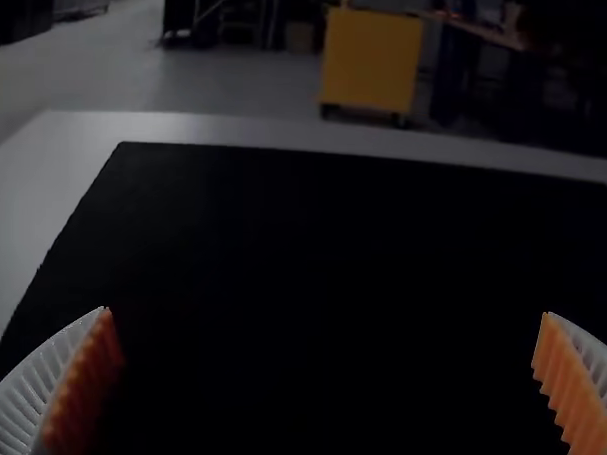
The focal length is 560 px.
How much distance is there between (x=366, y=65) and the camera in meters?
3.869

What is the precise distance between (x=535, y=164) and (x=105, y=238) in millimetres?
851

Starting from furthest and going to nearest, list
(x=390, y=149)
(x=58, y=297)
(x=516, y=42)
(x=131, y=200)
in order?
(x=516, y=42) > (x=390, y=149) > (x=131, y=200) > (x=58, y=297)

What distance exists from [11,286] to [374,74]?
3710 mm

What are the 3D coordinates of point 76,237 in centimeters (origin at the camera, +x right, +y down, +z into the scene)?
(-25.4, 1.0, 56.5)

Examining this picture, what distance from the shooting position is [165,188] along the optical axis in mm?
713

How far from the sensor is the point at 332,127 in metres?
1.085

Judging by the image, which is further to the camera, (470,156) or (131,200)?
(470,156)

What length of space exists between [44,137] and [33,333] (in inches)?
22.97

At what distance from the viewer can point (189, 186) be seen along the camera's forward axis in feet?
2.386

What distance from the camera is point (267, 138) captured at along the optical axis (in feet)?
3.154

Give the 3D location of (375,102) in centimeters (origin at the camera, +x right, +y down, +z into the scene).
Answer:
(52.7, -92.7, 398.6)

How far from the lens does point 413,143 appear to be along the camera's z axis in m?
1.043

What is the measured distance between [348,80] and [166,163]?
333.5 centimetres

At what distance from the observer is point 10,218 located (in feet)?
1.929

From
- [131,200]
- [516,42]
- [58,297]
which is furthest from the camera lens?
[516,42]

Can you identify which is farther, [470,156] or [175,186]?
[470,156]

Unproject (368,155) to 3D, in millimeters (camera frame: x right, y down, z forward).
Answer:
(111, -124, 941)

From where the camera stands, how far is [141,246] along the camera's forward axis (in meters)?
0.566

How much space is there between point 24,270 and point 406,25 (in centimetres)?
368.2

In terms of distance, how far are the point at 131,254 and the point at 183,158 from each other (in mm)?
306

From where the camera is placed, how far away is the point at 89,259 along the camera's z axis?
0.527 m

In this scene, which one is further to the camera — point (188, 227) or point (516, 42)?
point (516, 42)
